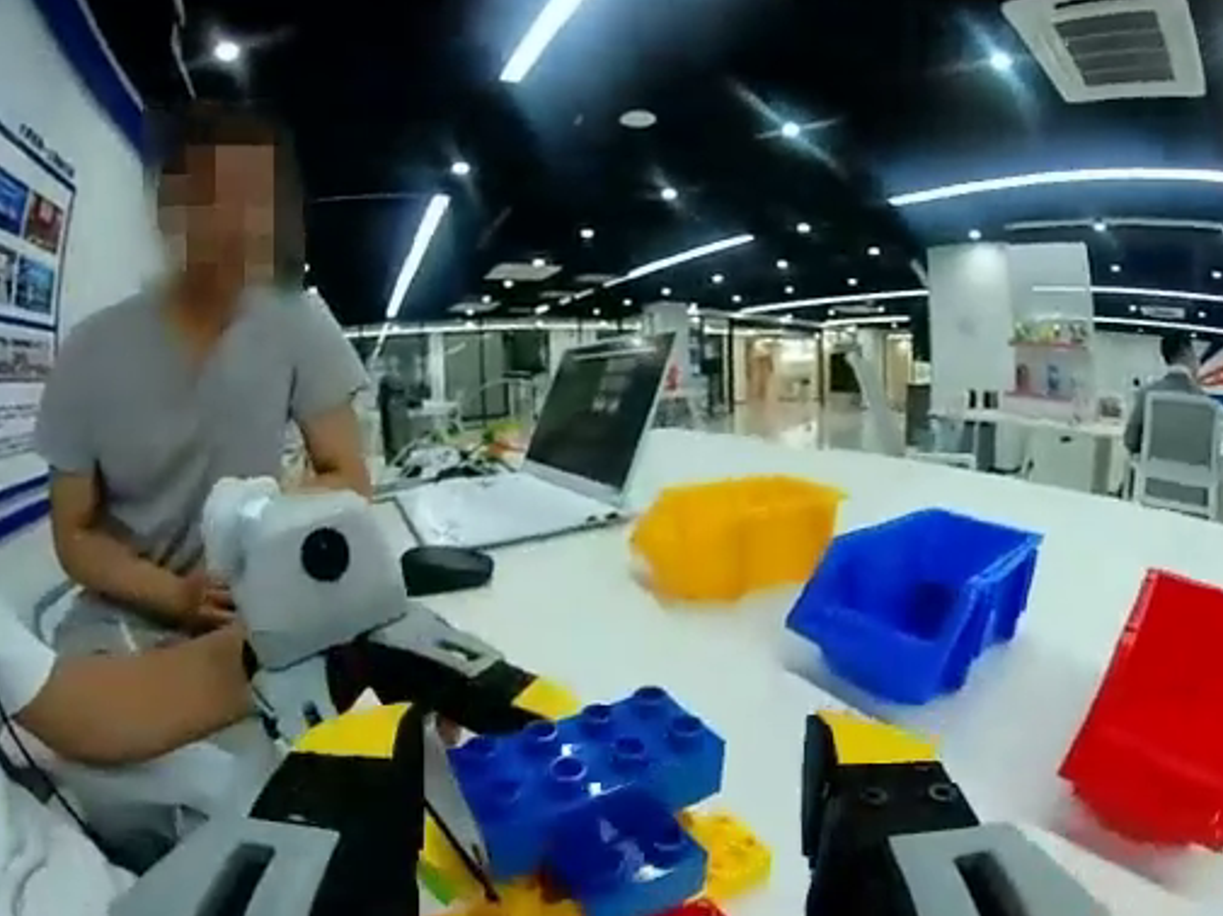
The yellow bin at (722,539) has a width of 17.8cm.
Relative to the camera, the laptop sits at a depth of 74.4cm.
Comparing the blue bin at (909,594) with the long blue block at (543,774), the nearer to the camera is the long blue block.
